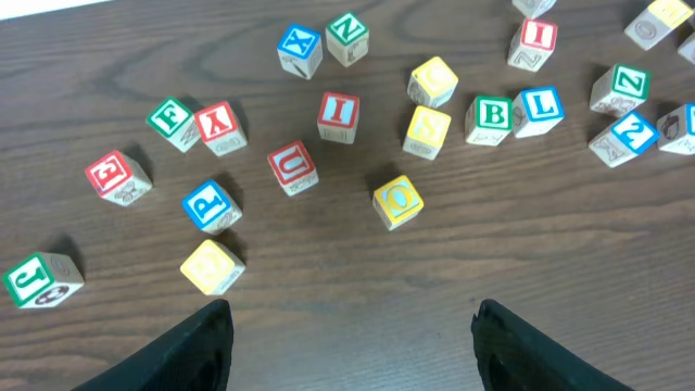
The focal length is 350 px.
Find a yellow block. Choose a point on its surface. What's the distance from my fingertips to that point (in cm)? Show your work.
Where the fingertips would meet: at (346, 320), depth ≈ 9.5 cm
Yellow block: at (436, 76), depth ≈ 29.9 cm
Forward = object depth − fingertip depth = 29.9 − 9.5 = 20.4 cm
Right of the fingertips ≈ 7.4 cm
Down from the fingertips ≈ -13.5 cm
Total distance = √(forward² + right² + down²) = √(20.4² + 7.4² + (-13.5)²) = 25.6 cm
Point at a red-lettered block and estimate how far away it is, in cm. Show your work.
Position in the image: (119, 179)
Edge pixels: (103, 158), (133, 200)
Span in pixels = √((133 − 103)² + (200 − 158)²) = 52 px
Actual span ≈ 4.1 cm
Depth = focal length × actual span ÷ span in pixels = 350 × 4.1 ÷ 52 = 27.6 cm
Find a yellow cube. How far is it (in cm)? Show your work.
Position in the image: (213, 267)
Edge pixels: (196, 286), (228, 251)
Span in pixels = √((228 − 196)² + (286 − 251)²) = 47 px
Actual span ≈ 3.4 cm
Depth = focal length × actual span ÷ span in pixels = 350 × 3.4 ÷ 47 = 25.3 cm
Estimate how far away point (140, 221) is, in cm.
29.9
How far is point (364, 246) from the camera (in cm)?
29.2
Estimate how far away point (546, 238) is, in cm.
29.3
